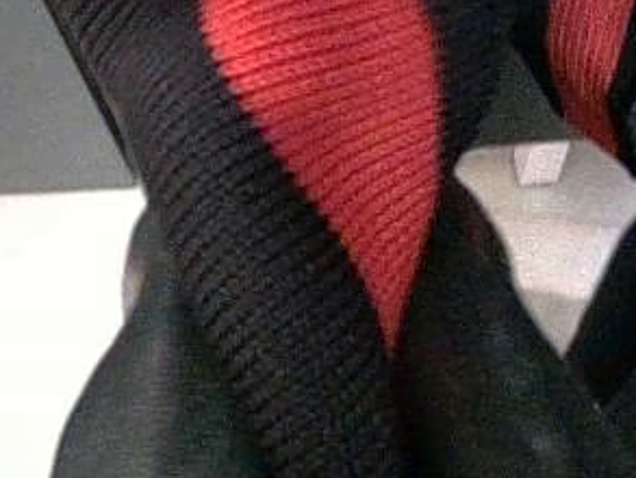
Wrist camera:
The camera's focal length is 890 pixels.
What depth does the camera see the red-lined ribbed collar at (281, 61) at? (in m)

~0.058 m

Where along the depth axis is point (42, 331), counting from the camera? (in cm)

~88.7 cm

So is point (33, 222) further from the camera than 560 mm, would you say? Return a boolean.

true

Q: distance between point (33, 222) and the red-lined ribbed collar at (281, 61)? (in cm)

~92.6 cm

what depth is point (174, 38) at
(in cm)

~6.2 cm

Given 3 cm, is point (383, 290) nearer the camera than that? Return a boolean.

false

